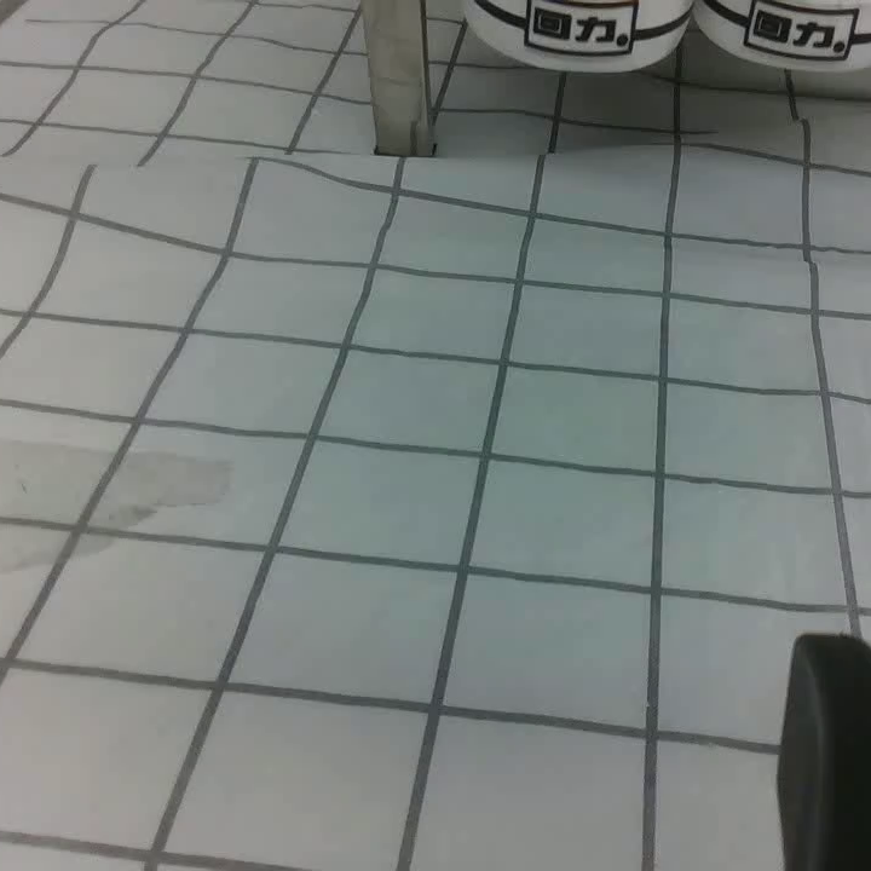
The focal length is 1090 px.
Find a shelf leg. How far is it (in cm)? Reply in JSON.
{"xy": [397, 73], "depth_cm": 37.2}
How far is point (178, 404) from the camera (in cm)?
30.7
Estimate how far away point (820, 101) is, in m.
0.448
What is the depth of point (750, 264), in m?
0.365
